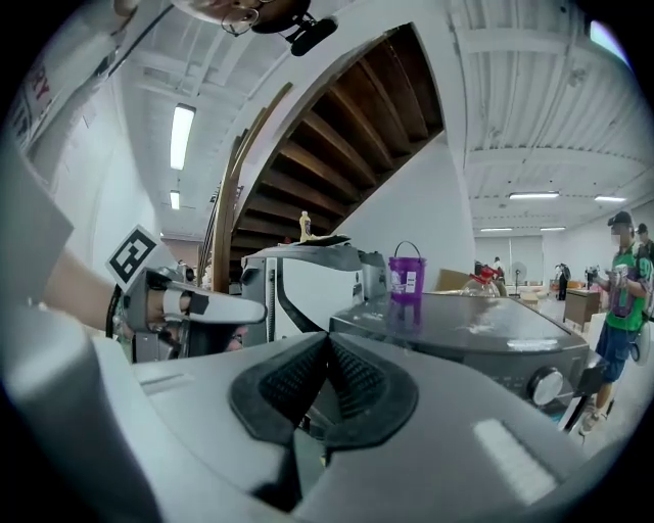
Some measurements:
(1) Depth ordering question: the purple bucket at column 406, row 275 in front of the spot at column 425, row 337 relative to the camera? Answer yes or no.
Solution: no
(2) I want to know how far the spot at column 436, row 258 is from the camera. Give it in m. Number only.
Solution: 1.42
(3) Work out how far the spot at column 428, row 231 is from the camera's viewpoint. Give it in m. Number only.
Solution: 1.46
